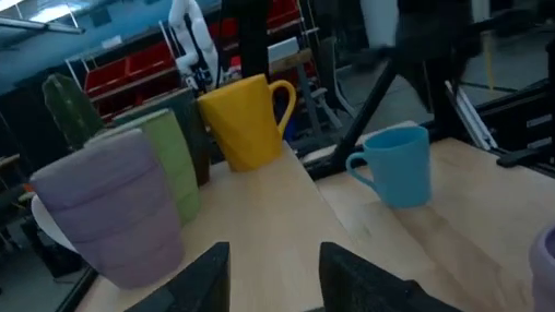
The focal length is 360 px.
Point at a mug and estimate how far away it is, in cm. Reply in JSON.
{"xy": [396, 148], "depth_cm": 47.2}
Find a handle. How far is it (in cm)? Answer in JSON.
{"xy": [282, 83], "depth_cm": 44.2}
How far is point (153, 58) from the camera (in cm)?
388.9
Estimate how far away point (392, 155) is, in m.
0.478
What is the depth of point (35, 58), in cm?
451.5
